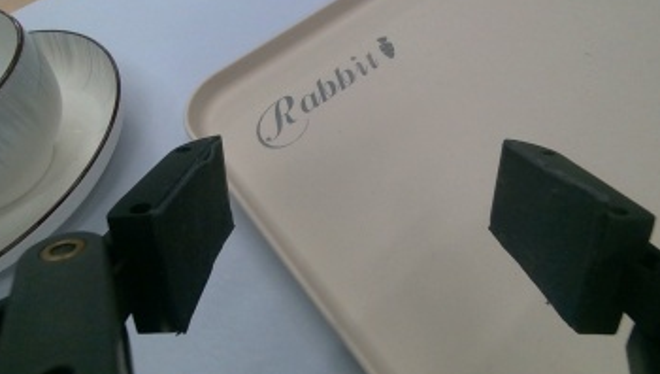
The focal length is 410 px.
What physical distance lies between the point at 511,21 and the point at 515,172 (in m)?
0.178

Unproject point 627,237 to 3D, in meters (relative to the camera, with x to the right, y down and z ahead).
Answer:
(0.054, 0.009, 0.073)

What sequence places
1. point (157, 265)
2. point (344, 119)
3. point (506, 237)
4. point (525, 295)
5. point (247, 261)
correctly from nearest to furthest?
1. point (157, 265)
2. point (506, 237)
3. point (525, 295)
4. point (247, 261)
5. point (344, 119)

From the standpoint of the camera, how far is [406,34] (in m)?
0.244

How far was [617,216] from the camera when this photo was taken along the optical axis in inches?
2.86

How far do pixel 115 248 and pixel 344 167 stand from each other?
0.448 feet

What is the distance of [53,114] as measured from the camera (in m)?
0.198

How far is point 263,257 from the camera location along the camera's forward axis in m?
0.185

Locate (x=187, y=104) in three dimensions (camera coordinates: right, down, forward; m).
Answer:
(-0.079, -0.046, 0.225)

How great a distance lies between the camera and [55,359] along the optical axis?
0.169ft

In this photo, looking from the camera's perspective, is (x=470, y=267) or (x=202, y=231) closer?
(x=202, y=231)

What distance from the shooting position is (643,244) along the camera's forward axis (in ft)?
0.241

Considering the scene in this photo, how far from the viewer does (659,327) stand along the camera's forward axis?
0.222 feet

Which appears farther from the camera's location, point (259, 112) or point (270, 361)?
point (259, 112)

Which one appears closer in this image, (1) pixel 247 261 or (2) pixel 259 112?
(1) pixel 247 261

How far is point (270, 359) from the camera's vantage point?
0.529 feet

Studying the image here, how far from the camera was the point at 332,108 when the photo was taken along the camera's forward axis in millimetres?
223

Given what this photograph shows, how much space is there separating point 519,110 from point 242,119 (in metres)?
0.147

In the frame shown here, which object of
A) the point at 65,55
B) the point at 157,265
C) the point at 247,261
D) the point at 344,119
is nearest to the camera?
the point at 157,265

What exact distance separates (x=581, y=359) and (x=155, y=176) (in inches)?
5.96

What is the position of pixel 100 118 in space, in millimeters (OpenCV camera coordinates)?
(-133, -40, 234)

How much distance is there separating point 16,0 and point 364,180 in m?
0.413

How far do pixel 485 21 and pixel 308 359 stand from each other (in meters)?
0.210
